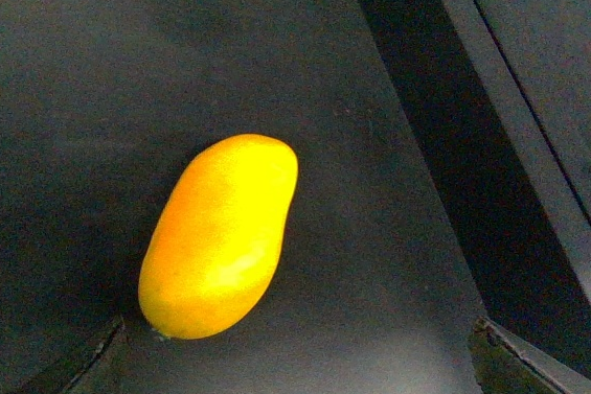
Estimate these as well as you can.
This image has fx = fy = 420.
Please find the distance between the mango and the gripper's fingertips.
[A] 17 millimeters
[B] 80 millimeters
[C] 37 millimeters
B
